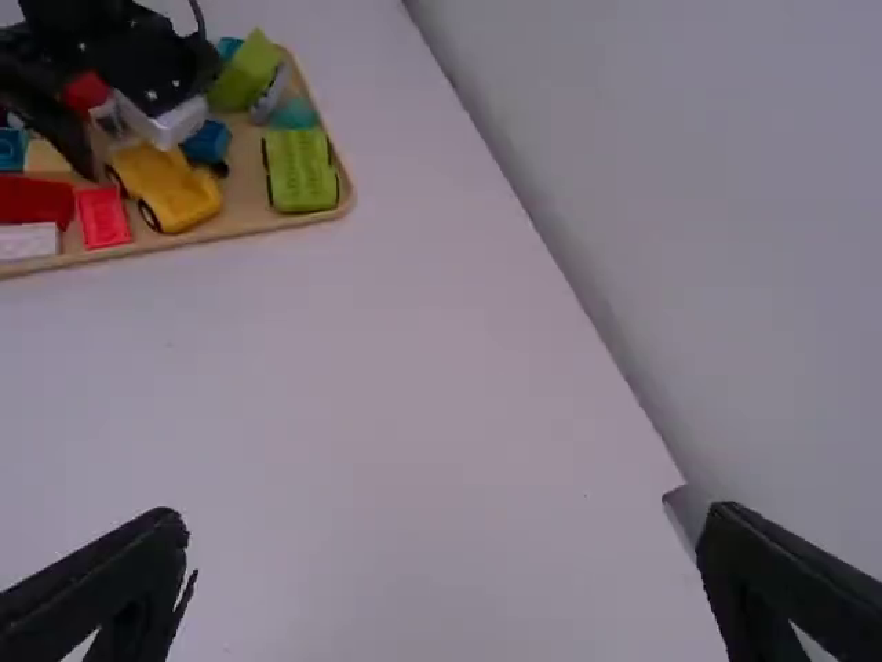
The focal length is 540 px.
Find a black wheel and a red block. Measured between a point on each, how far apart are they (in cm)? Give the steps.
Black wheel: pixel (145, 210), depth ≈ 43.6 cm
Red block: pixel (102, 219), depth ≈ 43.1 cm
Offset in the image plane ≈ 3.3 cm
Depth offset = 43.6 − 43.1 = 0.5 cm
Straight-line distance = √(offset in the image plane² + depth offset²) = √(3.3² + 0.5²) = 3.3 cm
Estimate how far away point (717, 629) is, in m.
0.372
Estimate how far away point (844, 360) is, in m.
0.323
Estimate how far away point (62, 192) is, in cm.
42.4
